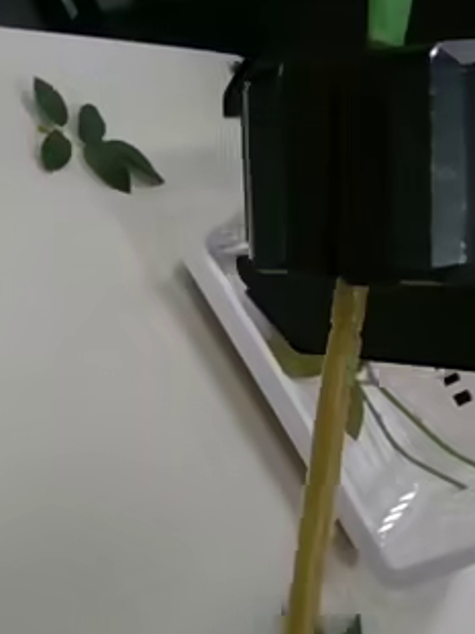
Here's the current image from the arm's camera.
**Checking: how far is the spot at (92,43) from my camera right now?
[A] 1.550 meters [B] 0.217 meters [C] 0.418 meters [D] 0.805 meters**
[D]

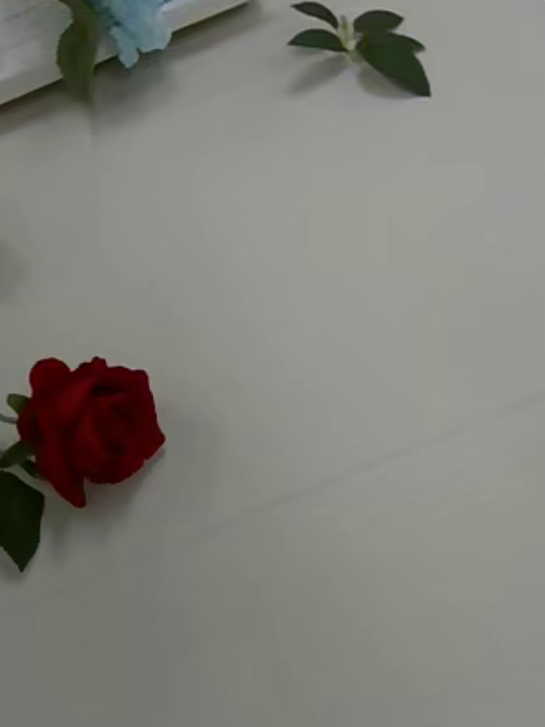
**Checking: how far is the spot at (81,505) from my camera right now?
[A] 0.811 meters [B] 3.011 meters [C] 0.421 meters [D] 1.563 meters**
[C]

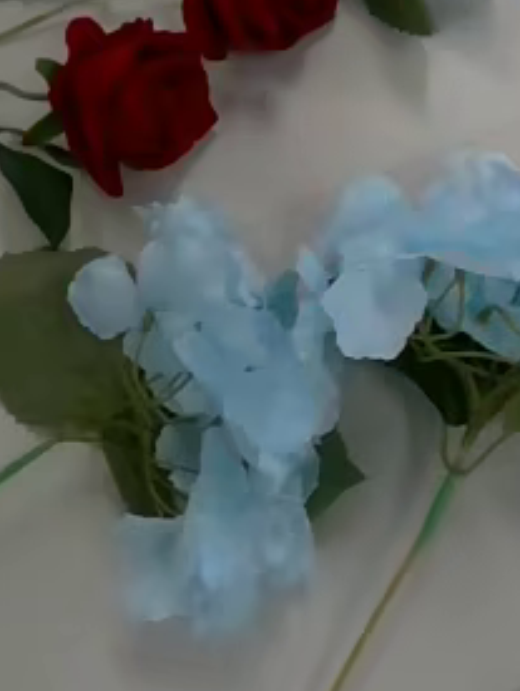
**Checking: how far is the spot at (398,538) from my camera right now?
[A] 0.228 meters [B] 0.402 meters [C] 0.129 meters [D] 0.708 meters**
[B]

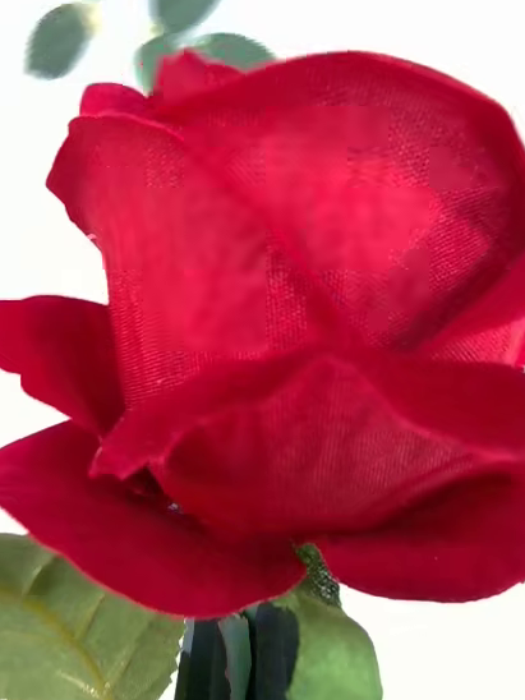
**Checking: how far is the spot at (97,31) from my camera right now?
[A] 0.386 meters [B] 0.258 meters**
[B]

